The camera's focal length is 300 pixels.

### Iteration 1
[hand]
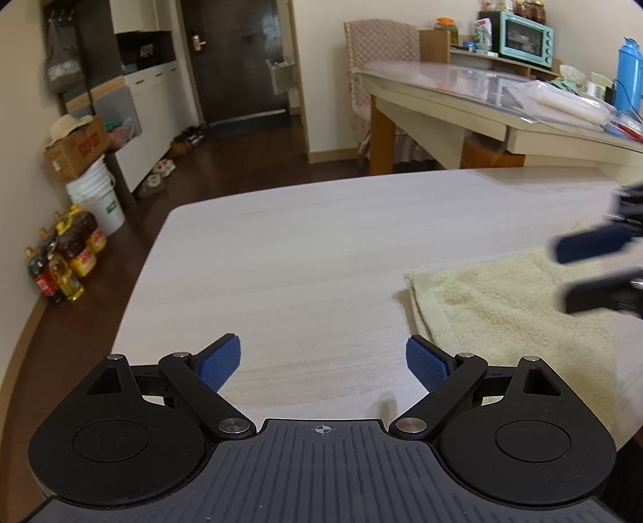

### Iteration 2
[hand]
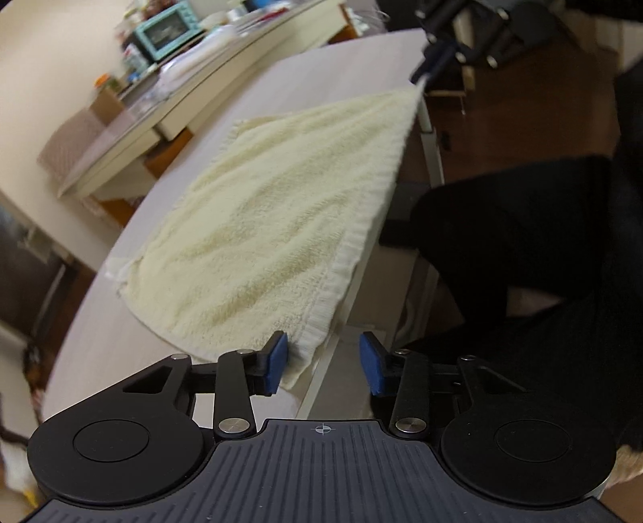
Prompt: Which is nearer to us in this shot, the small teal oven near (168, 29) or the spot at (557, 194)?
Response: Of the two, the small teal oven near (168, 29) and the spot at (557, 194), the one nearest the camera is the spot at (557, 194).

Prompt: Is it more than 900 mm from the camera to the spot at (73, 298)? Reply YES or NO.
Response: YES

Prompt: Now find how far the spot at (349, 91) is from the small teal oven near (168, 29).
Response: A string stretched from the small teal oven near (168, 29) to the spot at (349, 91) would measure 1849 mm.

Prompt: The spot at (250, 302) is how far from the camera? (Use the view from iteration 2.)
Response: The distance from the camera to the spot at (250, 302) is 198 mm.

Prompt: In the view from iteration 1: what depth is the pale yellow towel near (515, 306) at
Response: The estimated depth of the pale yellow towel near (515, 306) from the camera is 204 mm.

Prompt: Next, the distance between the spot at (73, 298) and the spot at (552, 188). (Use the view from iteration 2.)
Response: The distance of the spot at (73, 298) from the spot at (552, 188) is about 2774 mm.

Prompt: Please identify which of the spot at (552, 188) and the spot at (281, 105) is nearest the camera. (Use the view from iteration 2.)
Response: Between the spot at (552, 188) and the spot at (281, 105), the lens is nearest to the spot at (552, 188).

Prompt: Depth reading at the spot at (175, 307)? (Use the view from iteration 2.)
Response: The camera sees the spot at (175, 307) at a depth of 231 mm.

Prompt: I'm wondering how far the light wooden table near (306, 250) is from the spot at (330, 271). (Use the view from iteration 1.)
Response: A string stretched from the spot at (330, 271) to the light wooden table near (306, 250) would measure 38 mm.

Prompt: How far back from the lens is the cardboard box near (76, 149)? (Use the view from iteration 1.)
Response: In camera coordinates, the cardboard box near (76, 149) has a depth of 1139 mm.

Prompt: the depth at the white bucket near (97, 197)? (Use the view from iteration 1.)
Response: The camera's distance to the white bucket near (97, 197) comes out to 1346 mm.

